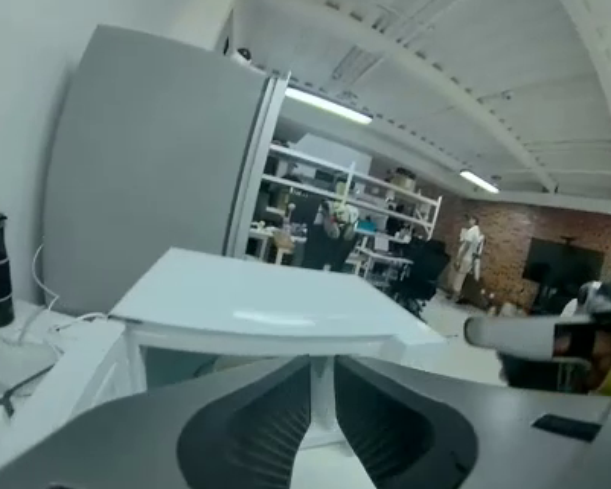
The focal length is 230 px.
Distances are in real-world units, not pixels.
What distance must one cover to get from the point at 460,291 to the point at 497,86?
153.92 inches

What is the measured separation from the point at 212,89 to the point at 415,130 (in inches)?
153.67

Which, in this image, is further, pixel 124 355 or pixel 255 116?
pixel 255 116

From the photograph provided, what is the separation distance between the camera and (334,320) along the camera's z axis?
31.6 cm

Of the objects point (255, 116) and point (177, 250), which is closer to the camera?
point (177, 250)

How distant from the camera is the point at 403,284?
9.753ft

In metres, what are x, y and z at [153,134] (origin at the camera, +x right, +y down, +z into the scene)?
(-0.371, -0.259, 0.476)

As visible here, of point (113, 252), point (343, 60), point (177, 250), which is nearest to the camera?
point (177, 250)

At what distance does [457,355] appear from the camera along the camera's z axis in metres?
2.153

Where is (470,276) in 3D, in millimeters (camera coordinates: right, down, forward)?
(3344, 681, 4019)

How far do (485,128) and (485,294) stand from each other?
11.277ft

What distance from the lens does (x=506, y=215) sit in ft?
12.466

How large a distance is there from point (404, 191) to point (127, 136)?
387.9cm

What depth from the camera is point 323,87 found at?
296.8 centimetres

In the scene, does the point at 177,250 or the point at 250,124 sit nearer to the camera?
the point at 177,250

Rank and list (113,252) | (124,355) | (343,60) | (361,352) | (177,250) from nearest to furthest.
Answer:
(124,355) → (361,352) → (177,250) → (113,252) → (343,60)

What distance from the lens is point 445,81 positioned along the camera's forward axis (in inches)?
73.60

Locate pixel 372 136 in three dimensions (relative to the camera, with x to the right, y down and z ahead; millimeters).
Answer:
(1184, -1958, 3791)

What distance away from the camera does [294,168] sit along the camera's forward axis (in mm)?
3554

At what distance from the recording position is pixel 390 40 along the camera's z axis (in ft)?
5.426

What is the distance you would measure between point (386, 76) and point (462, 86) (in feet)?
2.932

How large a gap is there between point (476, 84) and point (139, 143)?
2.955 m

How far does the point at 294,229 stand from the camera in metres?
2.904
